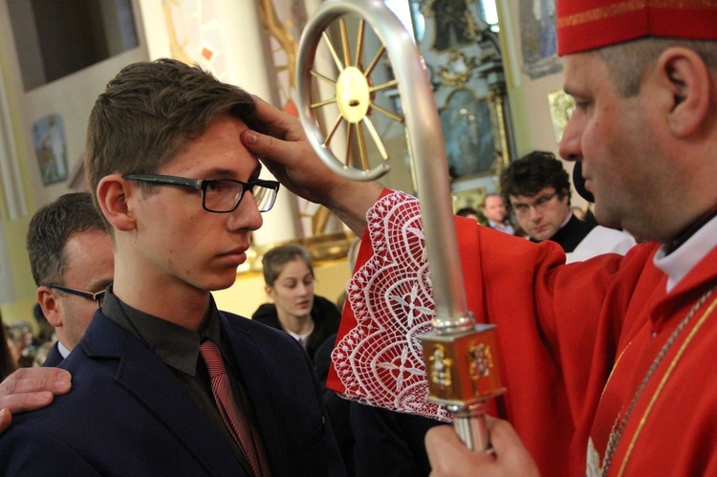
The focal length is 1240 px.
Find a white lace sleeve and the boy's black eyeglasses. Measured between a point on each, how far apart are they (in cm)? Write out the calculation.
White lace sleeve: pixel (389, 314), depth: about 149.6 cm
Boy's black eyeglasses: pixel (218, 191), depth: about 136.6 cm
Difference across the image: about 24.0 cm
Depth difference = 149.6 - 136.6 = 13.0 cm
Total distance = sqrt(difference across the image^2 + depth difference^2) = sqrt(24.0^2 + 13.0^2) = 27.3 cm
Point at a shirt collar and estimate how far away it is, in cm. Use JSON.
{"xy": [164, 332], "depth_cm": 137.2}
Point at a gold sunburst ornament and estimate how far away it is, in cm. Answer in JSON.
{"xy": [354, 96], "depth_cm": 105.9}
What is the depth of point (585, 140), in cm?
121.1
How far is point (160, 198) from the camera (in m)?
1.357
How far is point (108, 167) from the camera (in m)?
1.390
